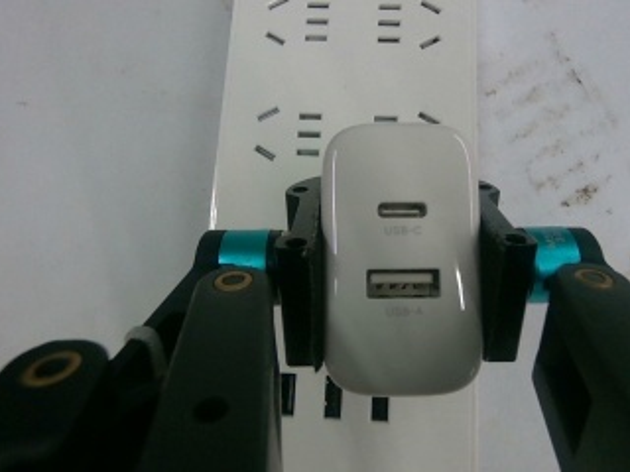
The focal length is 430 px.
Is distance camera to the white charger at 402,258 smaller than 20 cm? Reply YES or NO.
YES

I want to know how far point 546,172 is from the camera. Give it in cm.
The depth is 16.1 cm.

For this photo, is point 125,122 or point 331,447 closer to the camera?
That would be point 331,447.

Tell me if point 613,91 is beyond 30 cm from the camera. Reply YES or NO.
NO

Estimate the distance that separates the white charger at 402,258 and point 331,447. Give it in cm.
Somewhere around 6.9 cm.

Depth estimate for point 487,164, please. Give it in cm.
Point 487,164 sits about 16.4 cm away.

